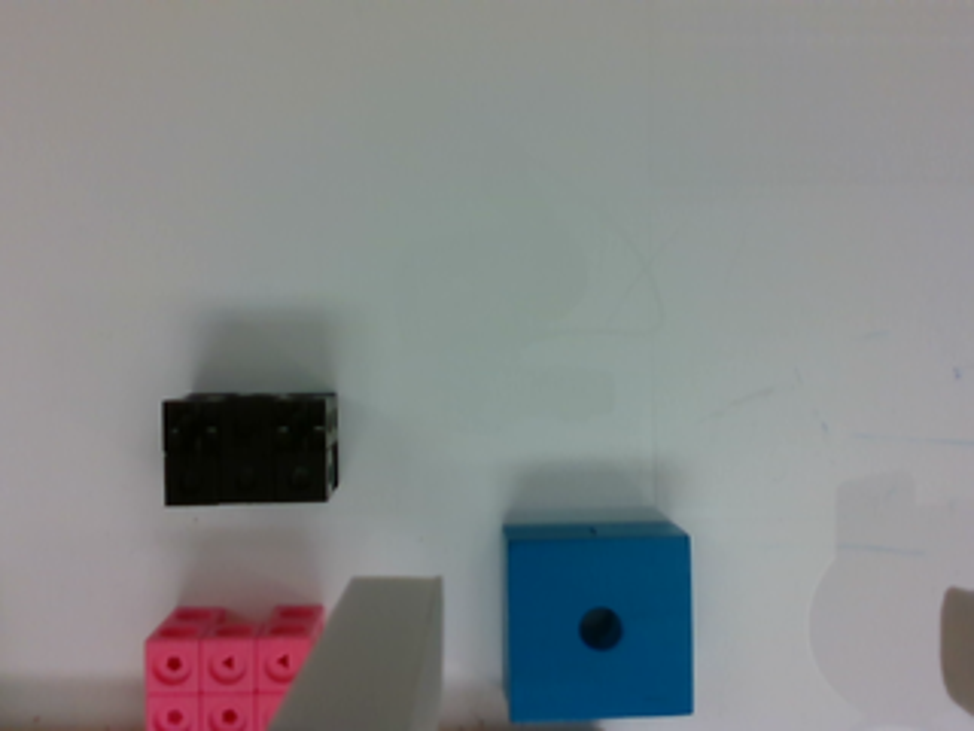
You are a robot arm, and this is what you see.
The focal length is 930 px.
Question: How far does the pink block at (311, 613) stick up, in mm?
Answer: 17

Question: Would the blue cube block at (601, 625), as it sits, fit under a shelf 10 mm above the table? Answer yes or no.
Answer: no

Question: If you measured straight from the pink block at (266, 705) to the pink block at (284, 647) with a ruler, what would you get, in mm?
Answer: 22

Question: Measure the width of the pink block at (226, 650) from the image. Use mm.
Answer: 18

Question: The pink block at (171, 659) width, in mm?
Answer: 20

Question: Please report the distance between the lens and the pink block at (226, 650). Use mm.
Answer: 340

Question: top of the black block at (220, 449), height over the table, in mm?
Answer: 36

